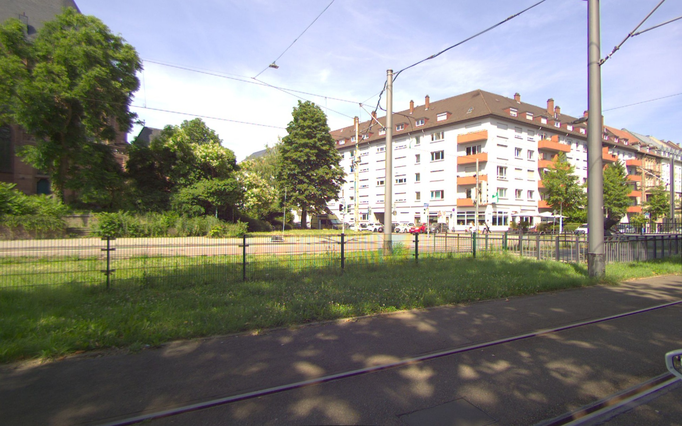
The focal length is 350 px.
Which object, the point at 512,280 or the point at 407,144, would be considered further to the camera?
the point at 407,144

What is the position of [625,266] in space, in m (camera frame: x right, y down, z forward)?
(7.96, 1.38, 9.86)

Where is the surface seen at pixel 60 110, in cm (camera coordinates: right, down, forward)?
(-2192, -781, 2710)

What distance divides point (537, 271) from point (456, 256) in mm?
2998

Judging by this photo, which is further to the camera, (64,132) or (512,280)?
(64,132)

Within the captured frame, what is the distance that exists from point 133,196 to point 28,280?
27.4 meters

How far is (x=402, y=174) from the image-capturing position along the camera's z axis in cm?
5765

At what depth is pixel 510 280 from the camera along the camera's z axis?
734 cm

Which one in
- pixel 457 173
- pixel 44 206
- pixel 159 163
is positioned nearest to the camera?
pixel 44 206

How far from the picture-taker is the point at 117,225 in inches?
1035

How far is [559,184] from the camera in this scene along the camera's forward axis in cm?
3769

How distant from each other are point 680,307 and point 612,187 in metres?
48.0

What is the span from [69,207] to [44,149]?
4.64 m

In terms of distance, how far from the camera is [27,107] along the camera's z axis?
80.7 feet

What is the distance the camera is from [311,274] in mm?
8160

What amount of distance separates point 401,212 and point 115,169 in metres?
39.9

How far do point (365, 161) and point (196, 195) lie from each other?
122 ft

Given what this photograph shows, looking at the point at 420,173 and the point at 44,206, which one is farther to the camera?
the point at 420,173

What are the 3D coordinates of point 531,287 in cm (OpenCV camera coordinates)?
(392, 144, 730)

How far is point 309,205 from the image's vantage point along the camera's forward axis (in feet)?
141

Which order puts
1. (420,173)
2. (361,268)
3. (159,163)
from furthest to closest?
(420,173)
(159,163)
(361,268)

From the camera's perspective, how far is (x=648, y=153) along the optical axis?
73276 mm

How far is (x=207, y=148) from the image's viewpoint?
30351 millimetres
